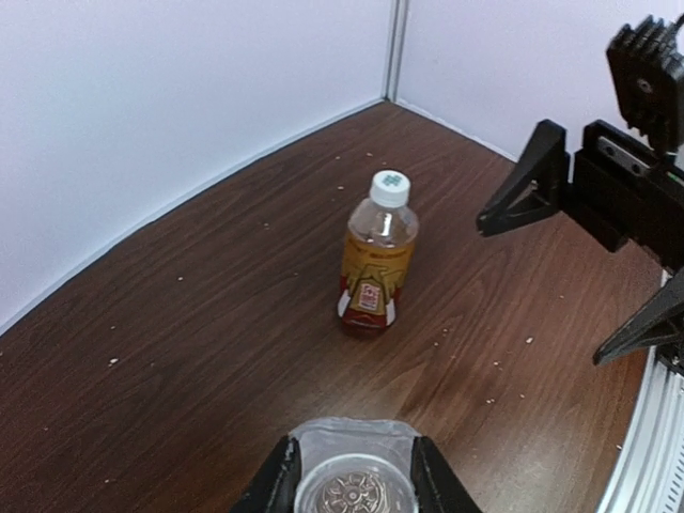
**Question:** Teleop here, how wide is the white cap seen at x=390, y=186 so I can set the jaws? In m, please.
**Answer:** 0.031 m

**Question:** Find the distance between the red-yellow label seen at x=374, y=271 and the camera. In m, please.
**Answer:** 0.325 m

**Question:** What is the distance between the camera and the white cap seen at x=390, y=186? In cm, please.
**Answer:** 28.0 cm

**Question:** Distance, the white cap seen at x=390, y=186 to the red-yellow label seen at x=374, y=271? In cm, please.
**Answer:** 8.3 cm

